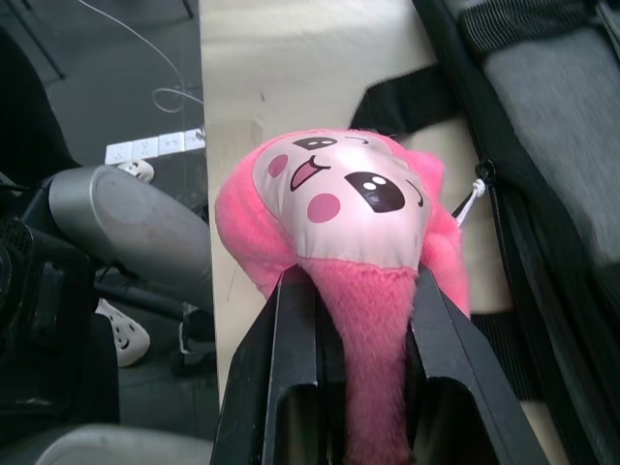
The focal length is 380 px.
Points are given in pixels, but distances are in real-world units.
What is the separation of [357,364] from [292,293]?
0.68 inches

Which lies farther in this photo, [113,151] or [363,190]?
[113,151]

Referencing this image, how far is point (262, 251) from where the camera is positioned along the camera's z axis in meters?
0.091

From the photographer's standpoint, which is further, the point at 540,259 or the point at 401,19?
the point at 401,19

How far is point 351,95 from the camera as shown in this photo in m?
0.207

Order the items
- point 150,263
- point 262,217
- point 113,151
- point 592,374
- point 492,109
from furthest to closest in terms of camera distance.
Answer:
point 113,151, point 150,263, point 492,109, point 592,374, point 262,217

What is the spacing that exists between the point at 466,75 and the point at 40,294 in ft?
0.977

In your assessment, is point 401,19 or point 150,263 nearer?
point 401,19

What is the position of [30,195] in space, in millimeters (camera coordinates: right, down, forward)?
(-249, -30, 333)

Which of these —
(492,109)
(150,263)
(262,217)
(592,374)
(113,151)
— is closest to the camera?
(262,217)

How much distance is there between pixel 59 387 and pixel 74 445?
4.2cm

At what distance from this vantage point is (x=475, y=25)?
185 millimetres

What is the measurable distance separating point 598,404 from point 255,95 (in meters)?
0.202

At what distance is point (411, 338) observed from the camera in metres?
0.060

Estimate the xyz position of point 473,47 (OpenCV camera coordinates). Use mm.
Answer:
(80, -89, 185)

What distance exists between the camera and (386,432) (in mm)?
61

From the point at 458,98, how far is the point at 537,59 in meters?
0.037

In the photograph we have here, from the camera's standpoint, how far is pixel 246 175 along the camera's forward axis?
98mm

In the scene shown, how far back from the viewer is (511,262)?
144 millimetres

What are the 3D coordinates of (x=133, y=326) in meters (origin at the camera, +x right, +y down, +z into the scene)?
(-0.444, 0.245, 0.943)

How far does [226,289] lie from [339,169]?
0.095m

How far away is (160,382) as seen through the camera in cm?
92.9

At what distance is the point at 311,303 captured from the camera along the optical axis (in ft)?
0.218
